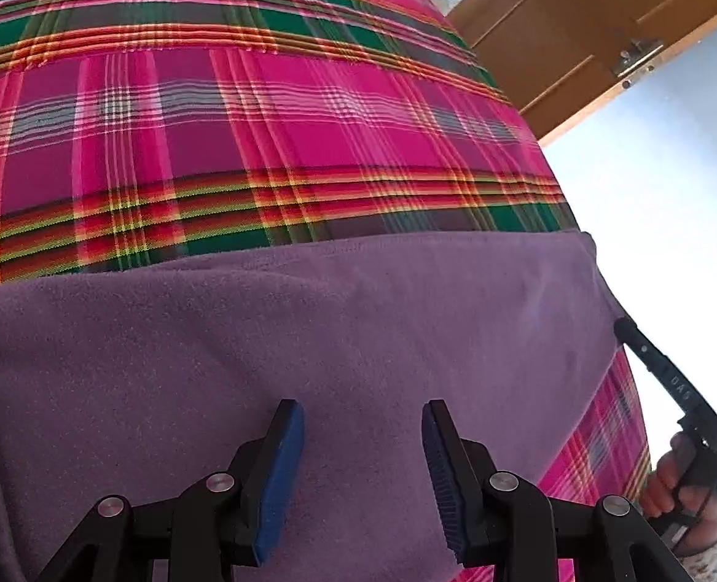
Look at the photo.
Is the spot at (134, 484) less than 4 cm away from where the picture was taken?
no
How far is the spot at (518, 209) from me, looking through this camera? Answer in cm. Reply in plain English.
Depth: 27.9 cm.
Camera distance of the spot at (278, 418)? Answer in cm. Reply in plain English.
10.8 cm from the camera.
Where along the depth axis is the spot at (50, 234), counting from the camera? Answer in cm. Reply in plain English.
Looks like 10.6 cm.
